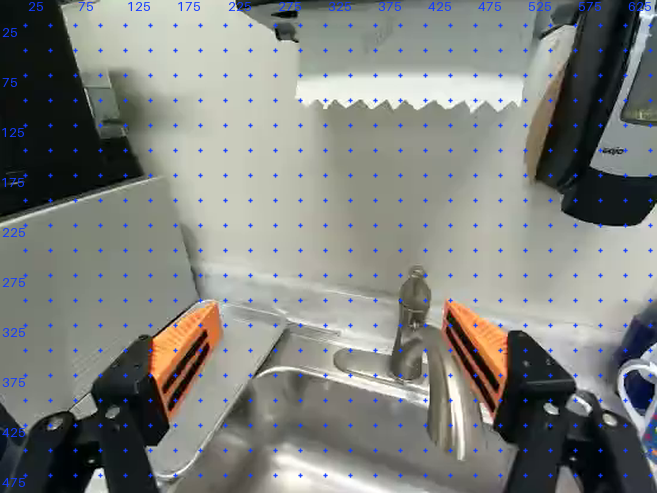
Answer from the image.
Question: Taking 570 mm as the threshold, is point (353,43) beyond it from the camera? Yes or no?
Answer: no

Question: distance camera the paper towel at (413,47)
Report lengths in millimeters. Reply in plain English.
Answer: Maybe 242 mm.

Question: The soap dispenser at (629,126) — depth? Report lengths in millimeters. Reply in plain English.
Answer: Maybe 288 mm.

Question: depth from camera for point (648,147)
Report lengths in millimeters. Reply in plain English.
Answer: The camera is 289 mm from point (648,147).

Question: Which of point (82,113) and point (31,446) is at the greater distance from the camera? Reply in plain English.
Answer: I'd go with point (82,113).

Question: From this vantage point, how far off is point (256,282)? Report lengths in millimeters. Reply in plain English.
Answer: Around 648 mm.

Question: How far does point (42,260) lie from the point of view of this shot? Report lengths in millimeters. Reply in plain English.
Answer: I'd say 371 mm.

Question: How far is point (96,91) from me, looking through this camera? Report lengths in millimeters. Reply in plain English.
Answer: Close to 446 mm.

